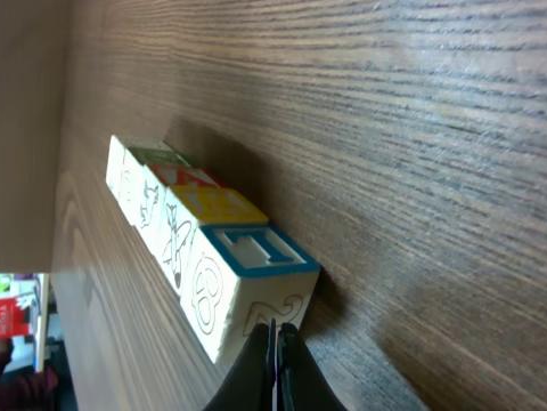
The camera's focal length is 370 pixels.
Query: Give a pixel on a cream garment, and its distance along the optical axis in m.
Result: This photo doesn't show any cream garment.
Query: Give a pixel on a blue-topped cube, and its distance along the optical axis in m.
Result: (255, 254), 0.11 metres
